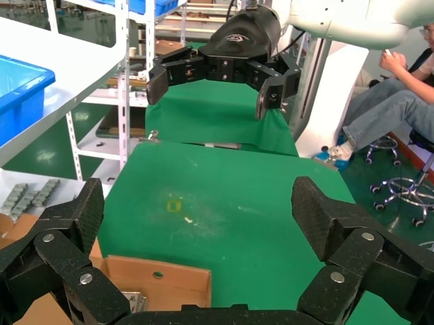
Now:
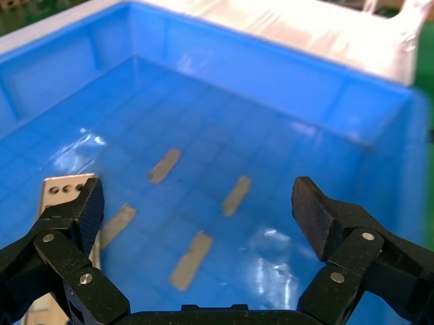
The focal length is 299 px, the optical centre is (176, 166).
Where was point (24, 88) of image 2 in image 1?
out of view
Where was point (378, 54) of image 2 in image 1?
[98, 64]
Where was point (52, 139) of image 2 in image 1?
out of view
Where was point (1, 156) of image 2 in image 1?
out of view
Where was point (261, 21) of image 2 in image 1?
[8, 40]
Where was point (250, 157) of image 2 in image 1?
out of view
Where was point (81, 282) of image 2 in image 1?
on the gripper
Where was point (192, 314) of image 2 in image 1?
on the gripper
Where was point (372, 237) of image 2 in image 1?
on the gripper
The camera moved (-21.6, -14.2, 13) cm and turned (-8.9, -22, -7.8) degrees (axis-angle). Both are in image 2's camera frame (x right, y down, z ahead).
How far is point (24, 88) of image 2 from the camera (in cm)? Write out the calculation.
In image 1: out of view, so can't triangulate
Estimated depth ≈ 31.5 cm
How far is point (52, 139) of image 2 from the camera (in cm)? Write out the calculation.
In image 1: out of view, so can't triangulate
Estimated depth ≈ 31.6 cm
